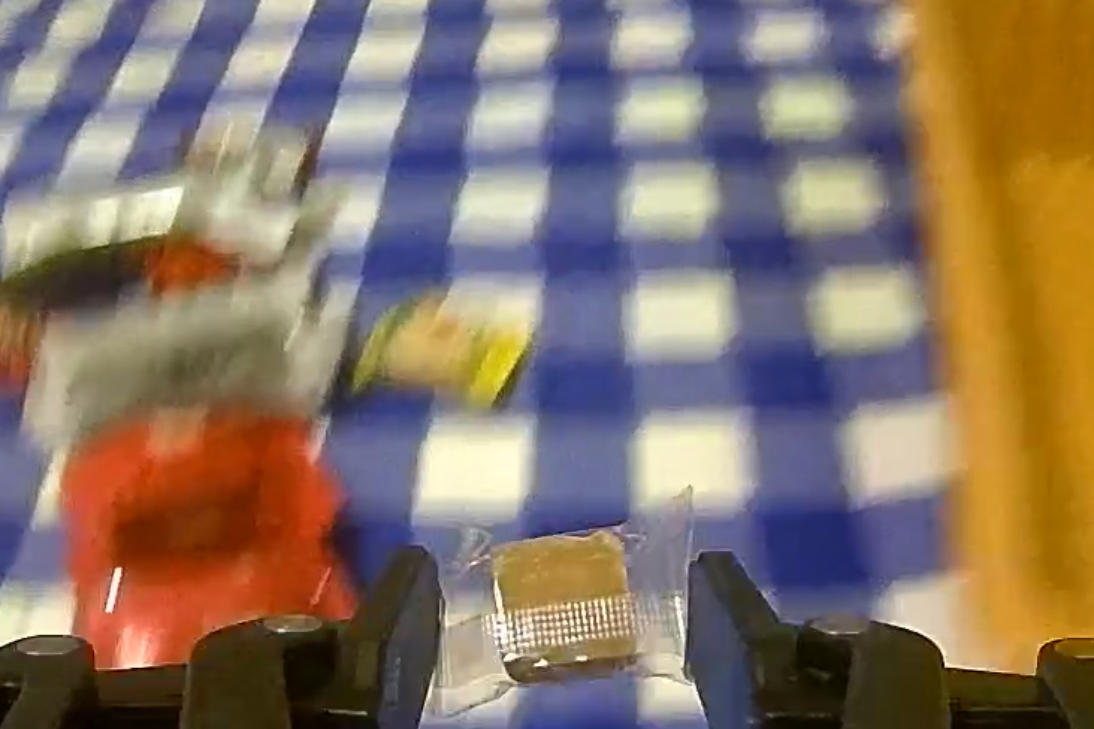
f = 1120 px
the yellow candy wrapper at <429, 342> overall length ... 1.8 inches
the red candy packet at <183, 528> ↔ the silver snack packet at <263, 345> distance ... 2.5 inches
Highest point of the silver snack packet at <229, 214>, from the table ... 0.8 inches
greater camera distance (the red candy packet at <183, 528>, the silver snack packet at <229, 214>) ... The silver snack packet
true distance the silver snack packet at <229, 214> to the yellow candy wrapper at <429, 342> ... 3.3 inches
